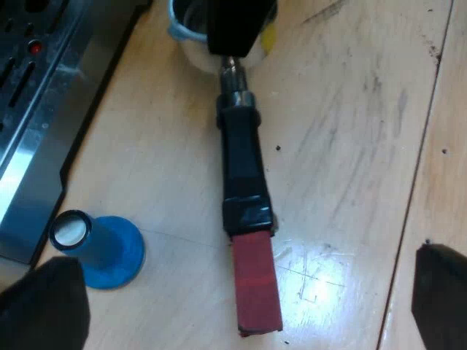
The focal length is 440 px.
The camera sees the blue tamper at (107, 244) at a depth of 10.9 inches.
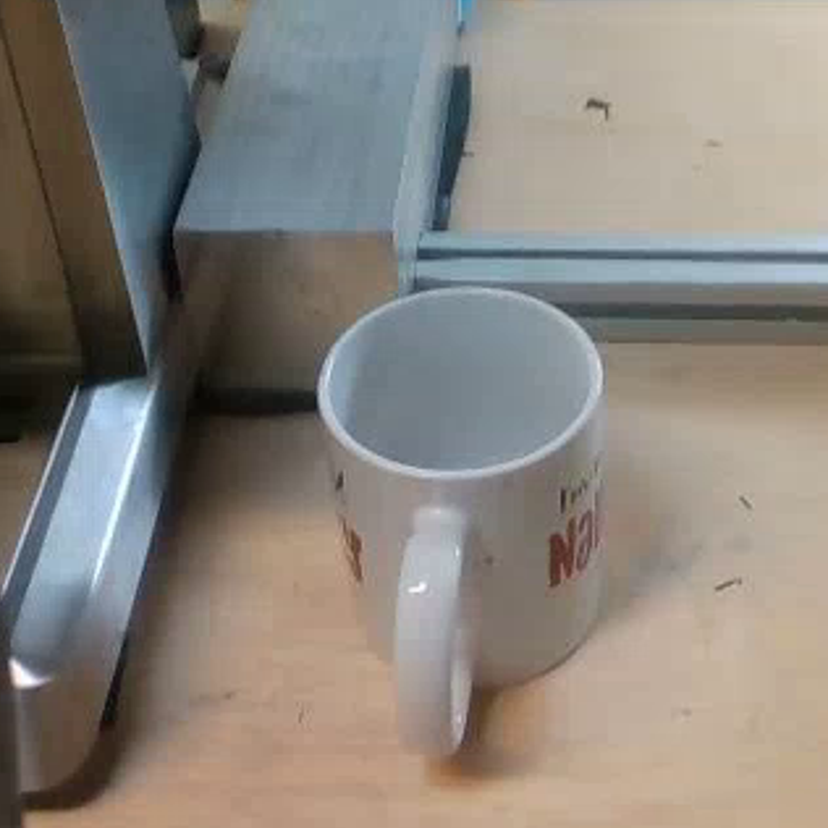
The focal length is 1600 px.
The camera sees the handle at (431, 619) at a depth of 16.1 inches.
